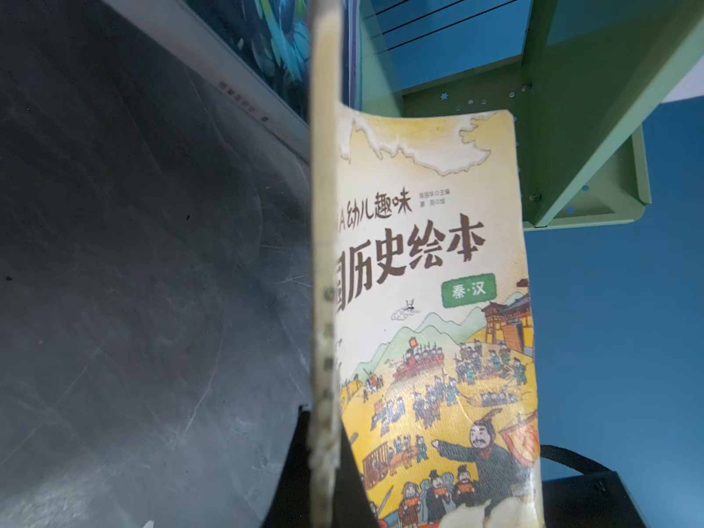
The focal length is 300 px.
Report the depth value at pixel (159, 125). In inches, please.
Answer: 8.1
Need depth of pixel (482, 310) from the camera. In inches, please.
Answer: 6.2
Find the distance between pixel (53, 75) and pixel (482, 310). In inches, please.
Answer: 10.3
